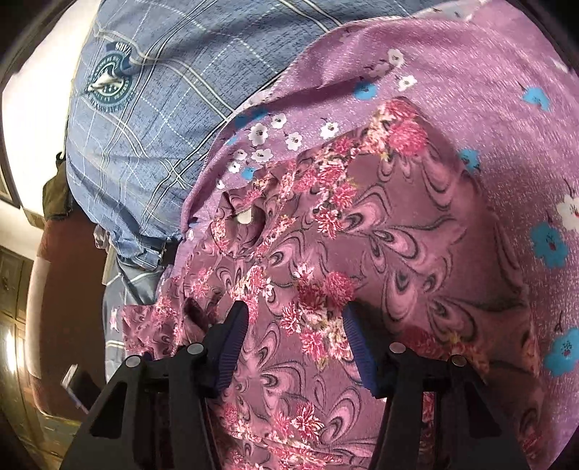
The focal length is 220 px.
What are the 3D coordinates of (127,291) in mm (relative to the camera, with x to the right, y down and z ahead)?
(-439, 119, 460)

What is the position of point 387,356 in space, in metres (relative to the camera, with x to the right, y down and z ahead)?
(0.034, 0.040, 0.069)

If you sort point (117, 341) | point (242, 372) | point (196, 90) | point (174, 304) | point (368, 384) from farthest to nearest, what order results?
point (117, 341) > point (174, 304) > point (196, 90) > point (242, 372) > point (368, 384)

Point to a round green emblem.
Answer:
(112, 82)

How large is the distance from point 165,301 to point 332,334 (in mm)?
330

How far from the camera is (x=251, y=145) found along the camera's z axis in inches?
9.13

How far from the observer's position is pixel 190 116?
225mm

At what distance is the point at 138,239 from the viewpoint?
436mm

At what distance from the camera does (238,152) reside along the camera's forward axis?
0.245 metres

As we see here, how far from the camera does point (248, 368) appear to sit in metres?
0.165

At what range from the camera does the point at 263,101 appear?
176 millimetres

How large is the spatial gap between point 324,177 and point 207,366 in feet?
0.489

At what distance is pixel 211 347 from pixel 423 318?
0.095 m

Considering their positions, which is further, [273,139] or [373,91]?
[273,139]

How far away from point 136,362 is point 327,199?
151mm

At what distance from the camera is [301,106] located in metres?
0.186

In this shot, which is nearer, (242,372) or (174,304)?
(242,372)

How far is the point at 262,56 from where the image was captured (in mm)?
160
